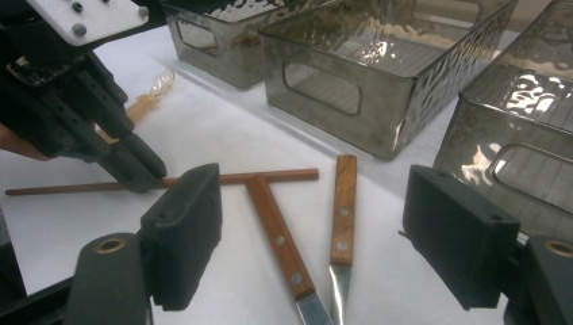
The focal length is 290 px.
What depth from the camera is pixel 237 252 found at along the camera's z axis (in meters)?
0.191

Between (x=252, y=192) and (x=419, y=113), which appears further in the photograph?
(x=419, y=113)

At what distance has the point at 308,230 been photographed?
0.201 m

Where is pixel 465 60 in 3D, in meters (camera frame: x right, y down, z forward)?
(0.166, -0.094, 0.270)

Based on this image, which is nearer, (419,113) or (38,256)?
(38,256)

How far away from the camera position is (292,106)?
11.44 inches

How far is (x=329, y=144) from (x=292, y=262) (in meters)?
0.125

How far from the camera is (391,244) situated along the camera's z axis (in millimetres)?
191

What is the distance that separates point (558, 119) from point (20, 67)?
0.424 metres

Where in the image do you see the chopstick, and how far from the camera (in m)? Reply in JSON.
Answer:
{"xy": [270, 178], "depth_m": 0.235}

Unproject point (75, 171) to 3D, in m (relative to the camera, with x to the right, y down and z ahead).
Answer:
(-0.184, 0.008, 0.254)

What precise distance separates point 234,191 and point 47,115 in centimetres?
12.5

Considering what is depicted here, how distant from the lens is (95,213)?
22.0 centimetres

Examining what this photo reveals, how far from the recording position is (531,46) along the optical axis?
32.8 cm

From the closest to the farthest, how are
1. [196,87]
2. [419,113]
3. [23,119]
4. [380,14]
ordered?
[23,119], [419,113], [196,87], [380,14]

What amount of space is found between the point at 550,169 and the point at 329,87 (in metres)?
0.212

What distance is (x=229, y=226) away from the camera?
0.675 feet

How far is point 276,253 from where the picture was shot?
0.585 ft
